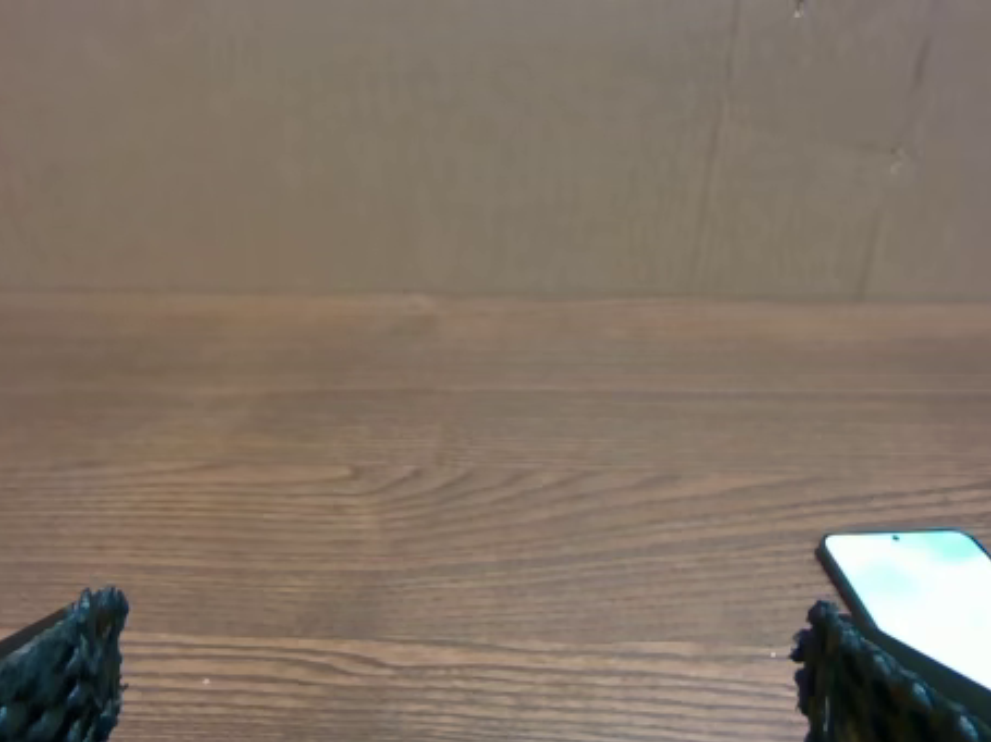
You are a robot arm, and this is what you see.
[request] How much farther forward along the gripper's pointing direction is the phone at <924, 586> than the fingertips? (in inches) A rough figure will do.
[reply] 7
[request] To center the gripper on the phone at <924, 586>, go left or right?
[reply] right
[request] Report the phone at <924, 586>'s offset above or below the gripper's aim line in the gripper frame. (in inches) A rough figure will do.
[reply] 6 down
